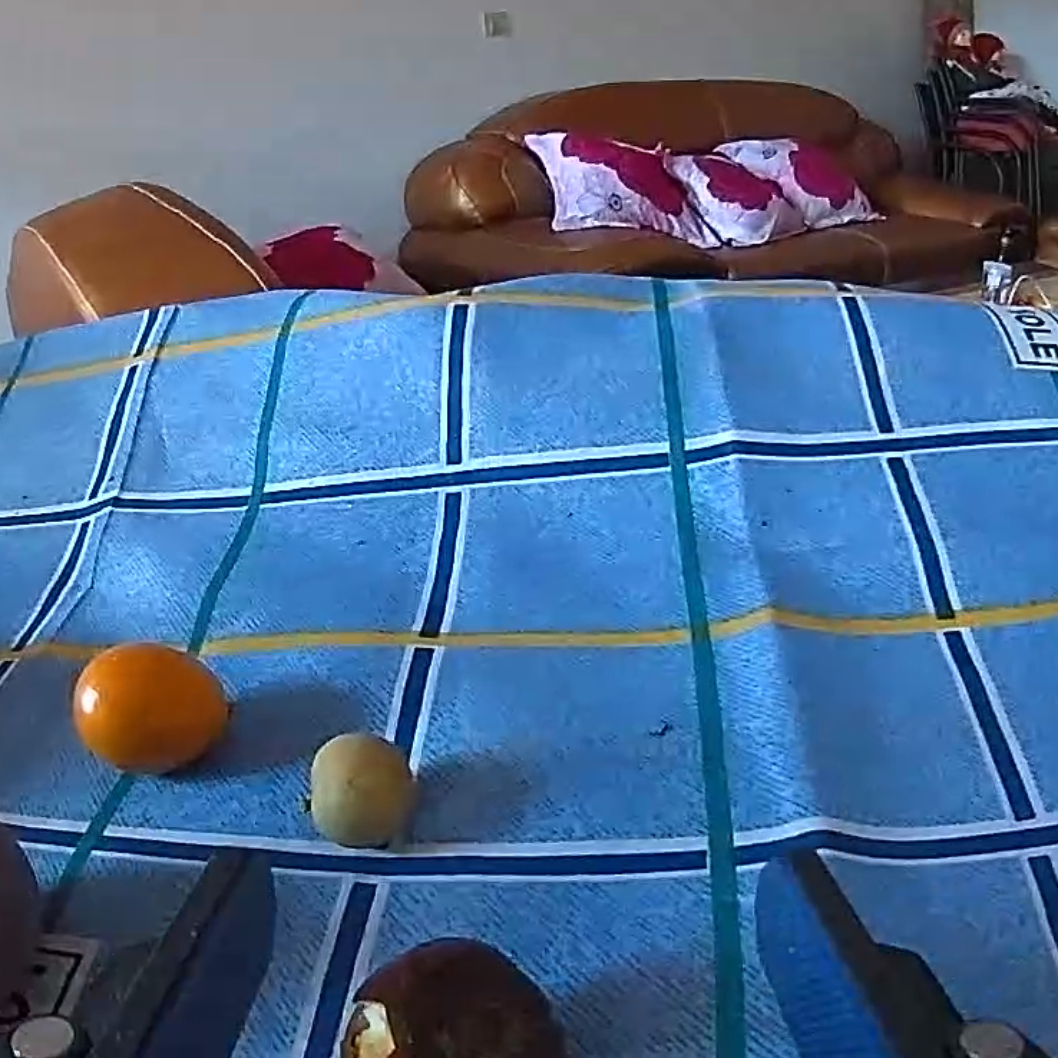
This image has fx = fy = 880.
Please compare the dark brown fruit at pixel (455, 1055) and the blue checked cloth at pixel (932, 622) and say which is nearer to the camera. The dark brown fruit
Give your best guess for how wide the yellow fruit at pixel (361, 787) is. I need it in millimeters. 25 millimeters
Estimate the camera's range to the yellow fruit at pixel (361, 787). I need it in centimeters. 19 centimeters
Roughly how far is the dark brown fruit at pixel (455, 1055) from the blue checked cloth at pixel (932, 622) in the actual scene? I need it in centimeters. 18 centimeters
